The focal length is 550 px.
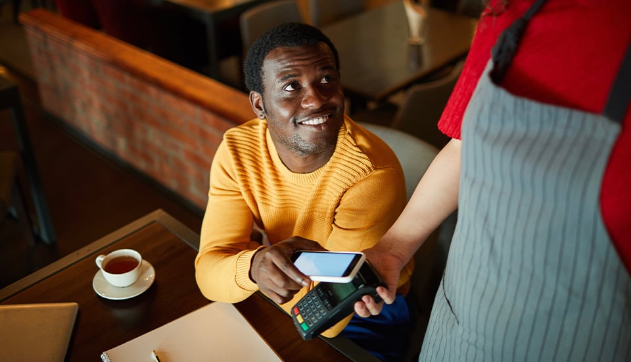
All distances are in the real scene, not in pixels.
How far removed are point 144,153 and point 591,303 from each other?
2.61 metres

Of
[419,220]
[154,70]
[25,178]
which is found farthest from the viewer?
[25,178]

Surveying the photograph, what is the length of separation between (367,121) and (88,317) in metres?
1.90

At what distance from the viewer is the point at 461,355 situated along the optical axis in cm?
88

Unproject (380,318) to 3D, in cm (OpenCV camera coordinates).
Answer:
(16, 34, 135)

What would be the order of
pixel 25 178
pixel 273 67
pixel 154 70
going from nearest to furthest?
pixel 273 67 < pixel 154 70 < pixel 25 178

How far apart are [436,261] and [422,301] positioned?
17 cm

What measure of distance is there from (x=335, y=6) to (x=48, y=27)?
1.72 m

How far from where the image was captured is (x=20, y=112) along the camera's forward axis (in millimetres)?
2180

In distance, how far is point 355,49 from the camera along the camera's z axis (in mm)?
2807

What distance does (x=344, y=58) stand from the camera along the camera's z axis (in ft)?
8.87

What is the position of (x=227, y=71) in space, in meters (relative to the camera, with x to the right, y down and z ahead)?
(-0.67, -0.84, 4.19)

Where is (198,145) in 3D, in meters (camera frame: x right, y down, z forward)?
(-0.53, -0.16, 2.50)

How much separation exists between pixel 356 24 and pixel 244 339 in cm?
241

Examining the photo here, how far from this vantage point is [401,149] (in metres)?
1.57

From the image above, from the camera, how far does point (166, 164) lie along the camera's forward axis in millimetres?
2828

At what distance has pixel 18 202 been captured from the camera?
238 centimetres

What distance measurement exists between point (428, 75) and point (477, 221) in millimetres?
2090

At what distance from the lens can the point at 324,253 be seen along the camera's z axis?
1009mm

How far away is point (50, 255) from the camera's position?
97.9 inches

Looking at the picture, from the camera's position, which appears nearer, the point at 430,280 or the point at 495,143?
the point at 495,143

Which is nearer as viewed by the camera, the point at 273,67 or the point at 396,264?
the point at 396,264

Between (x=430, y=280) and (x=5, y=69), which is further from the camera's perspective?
(x=5, y=69)
